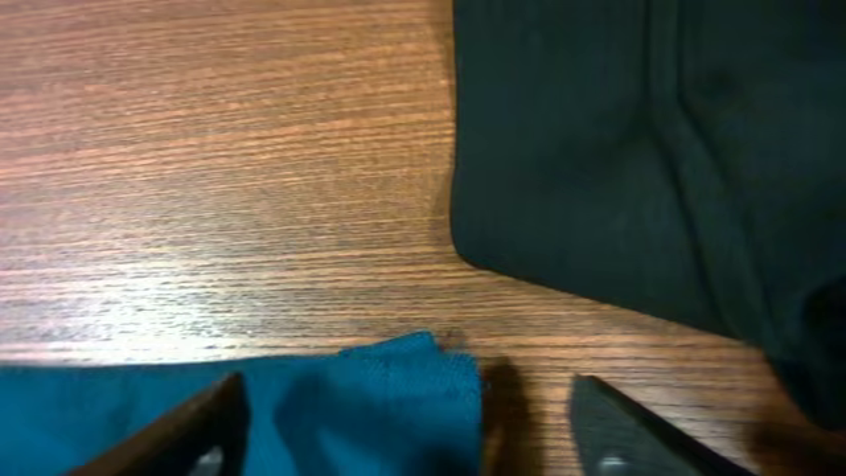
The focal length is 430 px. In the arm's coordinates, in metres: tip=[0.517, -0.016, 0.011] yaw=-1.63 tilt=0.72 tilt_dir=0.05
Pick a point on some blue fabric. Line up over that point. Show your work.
Blue fabric: at (368, 410)
Spot straight below the gripper: (420, 392)
Gap right in the image ≈ -0.014 m
Gap up in the image ≈ -0.005 m
Image right, in the arm's axes = (cos(yaw), sin(yaw)) = (cos(-1.63), sin(-1.63)) = (-0.059, -0.998)
Image up, in the arm's axes = (-sin(yaw), cos(yaw)) = (0.998, -0.059)
Move = gap right × image right + gap up × image up = -0.014 × (-0.059, -0.998) + (-0.005) × (0.998, -0.059) = (-0.004, 0.014) m
Goal = tip + move = (0.517, -0.016) + (-0.004, 0.014) = (0.513, -0.002) m
Distance to move = √((-0.004)² + 0.014²) = 0.015 m
Lined up already (within 0.02 m)? 0.015 < 0.02, so yes
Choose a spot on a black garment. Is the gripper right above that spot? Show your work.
Black garment: at (651, 184)
Spot straight below the gripper: (420, 392)
Gap right in the image ≈ 0.053 m
Gap up in the image ≈ 0.044 m
Image right, in the arm's axes = (cos(yaw), sin(yaw)) = (cos(-1.63), sin(-1.63)) = (-0.059, -0.998)
Image up, in the arm's axes = (-sin(yaw), cos(yaw)) = (0.998, -0.059)
Move = gap right × image right + gap up × image up = 0.053 × (-0.059, -0.998) + 0.044 × (0.998, -0.059) = (0.041, -0.055) m
Goal = tip + move = (0.517, -0.016) + (0.041, -0.055) = (0.558, -0.071) m
Distance to move = √(0.041² + (-0.055)²) = 0.069 m
Lined up (within 0.02 m)? 0.069 ≥ 0.02, so no
